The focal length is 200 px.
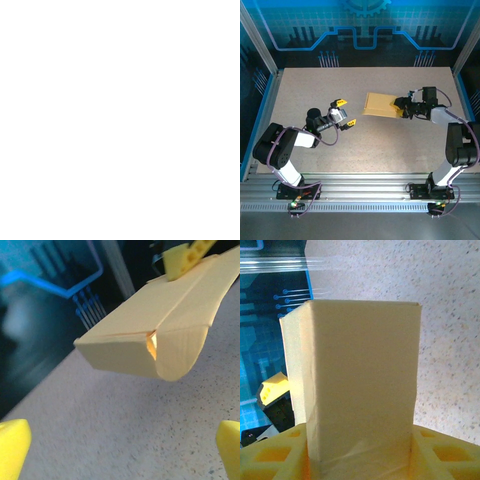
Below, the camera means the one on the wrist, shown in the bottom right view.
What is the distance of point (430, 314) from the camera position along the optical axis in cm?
21.7

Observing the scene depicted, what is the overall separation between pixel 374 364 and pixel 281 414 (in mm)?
313

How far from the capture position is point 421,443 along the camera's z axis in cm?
7.1

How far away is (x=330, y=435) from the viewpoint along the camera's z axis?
0.07 m

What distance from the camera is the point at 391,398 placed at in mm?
71

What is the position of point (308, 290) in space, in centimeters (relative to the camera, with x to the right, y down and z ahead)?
(-21.7, -29.5, 82.6)

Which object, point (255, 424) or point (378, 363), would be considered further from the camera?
point (255, 424)

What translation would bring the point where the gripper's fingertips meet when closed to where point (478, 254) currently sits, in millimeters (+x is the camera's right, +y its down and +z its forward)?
(95, -120, 64)

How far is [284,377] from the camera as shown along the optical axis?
29.6cm

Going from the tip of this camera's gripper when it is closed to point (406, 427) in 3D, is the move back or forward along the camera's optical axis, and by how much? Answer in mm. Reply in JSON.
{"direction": "back", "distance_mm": 17}

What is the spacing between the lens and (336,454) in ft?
0.22

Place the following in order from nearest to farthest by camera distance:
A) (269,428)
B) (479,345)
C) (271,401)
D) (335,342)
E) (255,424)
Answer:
(335,342) < (479,345) < (271,401) < (269,428) < (255,424)

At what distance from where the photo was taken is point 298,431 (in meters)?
0.08

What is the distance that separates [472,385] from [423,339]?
0.08 meters

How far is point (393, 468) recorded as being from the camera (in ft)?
0.25

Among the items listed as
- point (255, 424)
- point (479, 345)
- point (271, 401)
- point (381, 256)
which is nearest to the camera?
point (479, 345)

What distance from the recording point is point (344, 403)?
6.5cm

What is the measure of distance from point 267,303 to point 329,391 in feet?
2.69

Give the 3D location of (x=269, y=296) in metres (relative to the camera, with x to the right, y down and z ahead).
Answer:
(-0.359, -0.252, 0.768)

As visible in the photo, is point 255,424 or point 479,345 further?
point 255,424

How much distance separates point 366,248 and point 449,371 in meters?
0.23

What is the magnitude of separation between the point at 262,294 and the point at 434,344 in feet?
2.46

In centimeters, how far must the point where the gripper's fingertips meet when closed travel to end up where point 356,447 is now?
2.3

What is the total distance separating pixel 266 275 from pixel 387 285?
2.189ft

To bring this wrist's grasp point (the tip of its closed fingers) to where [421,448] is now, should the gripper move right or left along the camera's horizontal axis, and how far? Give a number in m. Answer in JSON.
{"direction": "right", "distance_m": 0.021}

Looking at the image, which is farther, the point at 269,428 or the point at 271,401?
the point at 269,428

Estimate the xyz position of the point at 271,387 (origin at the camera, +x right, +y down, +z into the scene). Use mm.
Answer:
(-134, 41, 291)
